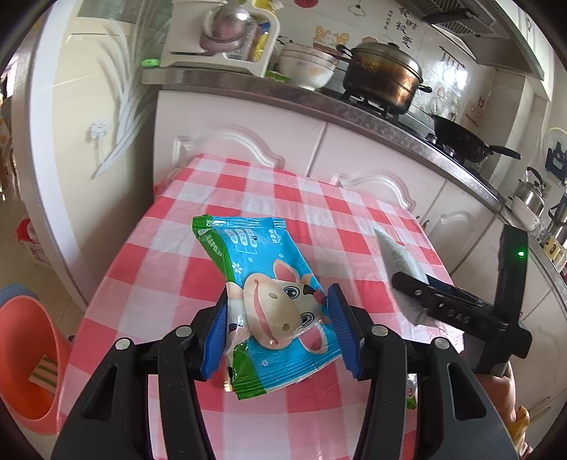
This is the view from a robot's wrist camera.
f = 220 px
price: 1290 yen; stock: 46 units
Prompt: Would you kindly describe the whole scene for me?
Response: This is a kitchen with a checked tabletop in the middle and a counter with pots and a pan behind it. A gripper in the foreground holds a packet with a cartoon animal on it, and another gripper on the right holds a pale packet. A round tub sits on the floor at the left.

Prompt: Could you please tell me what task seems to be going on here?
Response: The gripper seems to be picking up or placing a packet over the table.

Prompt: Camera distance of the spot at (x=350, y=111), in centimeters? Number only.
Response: 39.7

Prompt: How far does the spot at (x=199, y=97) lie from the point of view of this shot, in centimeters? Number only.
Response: 38.7

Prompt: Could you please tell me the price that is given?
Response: 1290 yen

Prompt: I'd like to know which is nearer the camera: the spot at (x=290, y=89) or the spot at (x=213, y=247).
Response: spot at (x=213, y=247)

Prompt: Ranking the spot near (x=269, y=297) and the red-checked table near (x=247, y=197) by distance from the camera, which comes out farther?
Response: red-checked table

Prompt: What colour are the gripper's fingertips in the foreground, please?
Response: The fingertips are blue.

